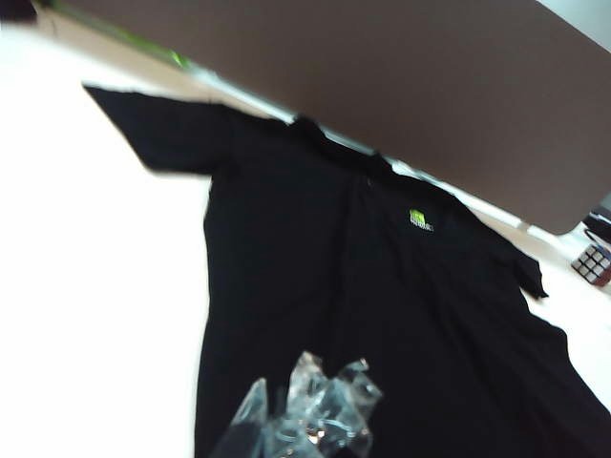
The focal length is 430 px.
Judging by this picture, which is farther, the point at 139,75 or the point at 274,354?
the point at 139,75

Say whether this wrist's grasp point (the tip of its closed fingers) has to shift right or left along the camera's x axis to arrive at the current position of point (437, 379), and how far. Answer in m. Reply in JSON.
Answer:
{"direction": "right", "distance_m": 0.115}

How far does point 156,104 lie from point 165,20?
7.38 inches

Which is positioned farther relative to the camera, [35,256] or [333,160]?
[333,160]

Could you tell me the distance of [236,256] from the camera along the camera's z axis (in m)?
0.374

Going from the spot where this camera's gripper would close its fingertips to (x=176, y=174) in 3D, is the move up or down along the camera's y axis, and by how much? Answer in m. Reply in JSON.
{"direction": "up", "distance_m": 0.095}

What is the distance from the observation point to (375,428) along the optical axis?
299 mm

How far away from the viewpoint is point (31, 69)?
1.519 feet

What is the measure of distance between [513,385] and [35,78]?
56.6 cm

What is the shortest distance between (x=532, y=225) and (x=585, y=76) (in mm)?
334

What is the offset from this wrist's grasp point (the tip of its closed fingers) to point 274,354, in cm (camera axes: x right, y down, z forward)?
(-1.8, 5.0, 21.2)

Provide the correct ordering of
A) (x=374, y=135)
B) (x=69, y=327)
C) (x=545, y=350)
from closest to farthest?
(x=69, y=327) → (x=545, y=350) → (x=374, y=135)

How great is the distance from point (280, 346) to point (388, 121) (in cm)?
54.6

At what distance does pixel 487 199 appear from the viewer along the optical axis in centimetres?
89.1

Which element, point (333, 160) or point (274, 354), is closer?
point (274, 354)

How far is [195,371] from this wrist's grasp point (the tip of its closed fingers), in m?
0.194

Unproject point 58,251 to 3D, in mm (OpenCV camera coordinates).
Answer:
(-170, 14, 291)

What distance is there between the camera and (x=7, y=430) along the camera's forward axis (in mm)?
196

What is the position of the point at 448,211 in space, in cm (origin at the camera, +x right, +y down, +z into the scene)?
(23.9, -3.3, 77.1)

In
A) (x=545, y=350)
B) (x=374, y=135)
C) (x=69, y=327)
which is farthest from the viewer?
(x=374, y=135)

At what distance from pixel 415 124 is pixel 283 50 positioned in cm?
26.3

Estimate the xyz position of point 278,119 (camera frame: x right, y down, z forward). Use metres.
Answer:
(-0.057, -0.178, 0.698)

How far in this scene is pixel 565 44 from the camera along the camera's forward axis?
0.687 meters

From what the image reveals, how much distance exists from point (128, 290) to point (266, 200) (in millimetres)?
212

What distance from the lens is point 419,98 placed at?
2.411ft

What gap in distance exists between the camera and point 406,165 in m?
0.823

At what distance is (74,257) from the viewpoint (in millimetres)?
294
